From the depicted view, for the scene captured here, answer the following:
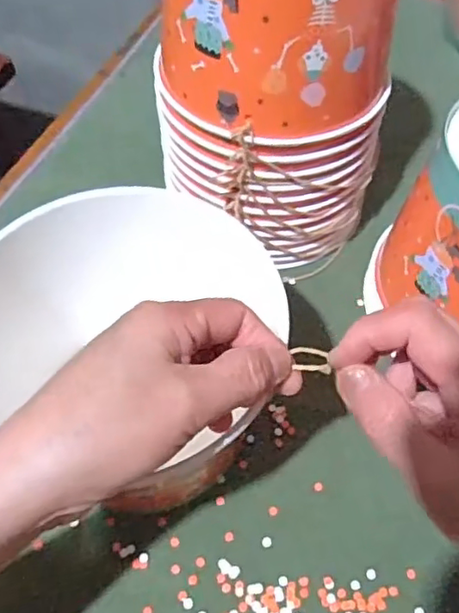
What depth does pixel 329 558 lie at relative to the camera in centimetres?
35.5

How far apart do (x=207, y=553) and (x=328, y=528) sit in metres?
0.076

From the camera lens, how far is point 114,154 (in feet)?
1.850

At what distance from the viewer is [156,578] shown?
35.1 centimetres

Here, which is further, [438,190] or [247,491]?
[247,491]

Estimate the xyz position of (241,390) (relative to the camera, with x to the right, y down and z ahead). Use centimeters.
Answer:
(0.5, 3.3, 23.1)

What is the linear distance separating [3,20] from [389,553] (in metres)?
1.204

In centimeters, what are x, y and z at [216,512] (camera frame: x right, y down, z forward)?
(-0.7, 12.9, 37.2)

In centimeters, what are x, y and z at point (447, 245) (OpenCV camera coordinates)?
(13.0, -3.7, 33.9)

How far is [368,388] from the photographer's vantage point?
0.238 meters

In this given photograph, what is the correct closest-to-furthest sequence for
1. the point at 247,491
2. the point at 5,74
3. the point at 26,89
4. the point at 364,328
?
the point at 364,328, the point at 247,491, the point at 5,74, the point at 26,89

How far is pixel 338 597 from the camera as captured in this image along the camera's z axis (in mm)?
344

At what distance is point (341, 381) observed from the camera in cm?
24.6

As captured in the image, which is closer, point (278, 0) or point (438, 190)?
point (278, 0)

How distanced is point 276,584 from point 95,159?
0.398 meters

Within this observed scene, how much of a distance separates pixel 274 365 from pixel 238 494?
0.527 ft

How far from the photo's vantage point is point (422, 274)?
1.209 feet

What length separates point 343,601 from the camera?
0.342 meters

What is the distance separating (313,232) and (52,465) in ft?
0.955

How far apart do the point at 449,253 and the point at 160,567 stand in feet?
0.831

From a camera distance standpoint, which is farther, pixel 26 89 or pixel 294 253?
pixel 26 89

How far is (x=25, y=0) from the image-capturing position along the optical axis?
1.133 metres

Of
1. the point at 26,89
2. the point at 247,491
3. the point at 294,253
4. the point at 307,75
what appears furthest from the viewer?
the point at 26,89
